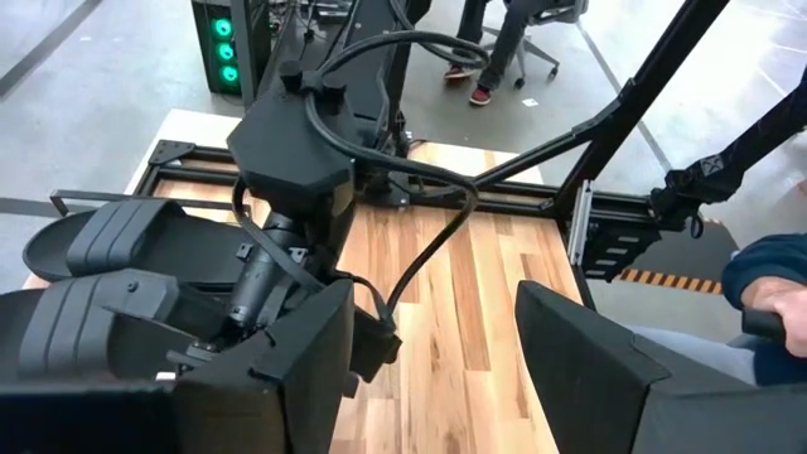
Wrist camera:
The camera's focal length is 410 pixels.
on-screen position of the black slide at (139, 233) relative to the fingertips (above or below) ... Above
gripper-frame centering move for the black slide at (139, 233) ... Left: 266 millimeters, then down: 79 millimeters
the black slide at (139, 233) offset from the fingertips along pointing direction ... 265 millimeters
